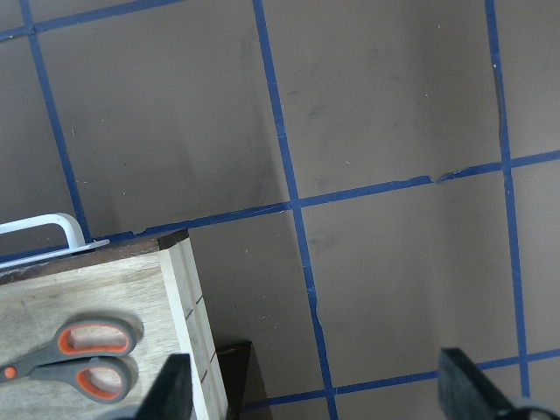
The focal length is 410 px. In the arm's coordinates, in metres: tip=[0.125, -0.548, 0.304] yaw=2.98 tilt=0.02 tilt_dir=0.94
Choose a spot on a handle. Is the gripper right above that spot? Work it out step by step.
Handle: pixel (101, 378)
Spot straight below the gripper: (296, 230)
Error right in the picture ≈ -0.181 m
Error up in the picture ≈ -0.113 m
Picture right, in the arm's axes = (cos(yaw), sin(yaw)) = (cos(2.98), sin(2.98)) = (-0.987, 0.161)
Picture up, in the arm's axes = (-sin(yaw), cos(yaw)) = (-0.161, -0.987)
Move = error right · picture right + error up · picture up = -0.181 · (-0.987, 0.161) + (-0.113) · (-0.161, -0.987) = (0.197, 0.082) m
Goal = tip + move = (0.125, -0.548) + (0.197, 0.082) = (0.322, -0.466) m
Length of the move = √(0.197² + 0.082²) = 0.213 m
Lined up (within 0.02 m)? 0.213 ≥ 0.02, so no
